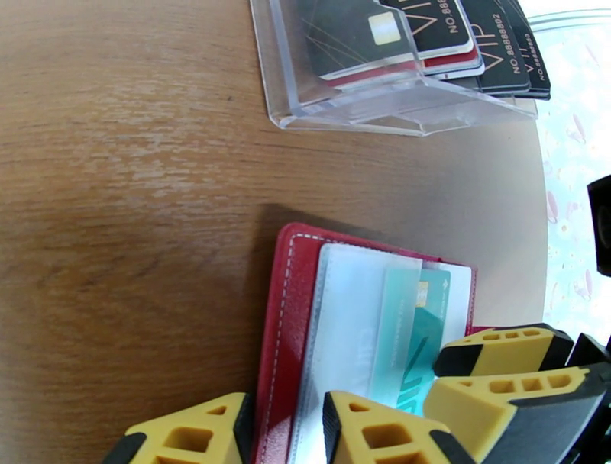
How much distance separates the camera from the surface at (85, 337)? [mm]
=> 61 millimetres.
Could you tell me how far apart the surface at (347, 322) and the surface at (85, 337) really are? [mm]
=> 75 millimetres.
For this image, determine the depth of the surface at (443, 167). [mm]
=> 149 millimetres.
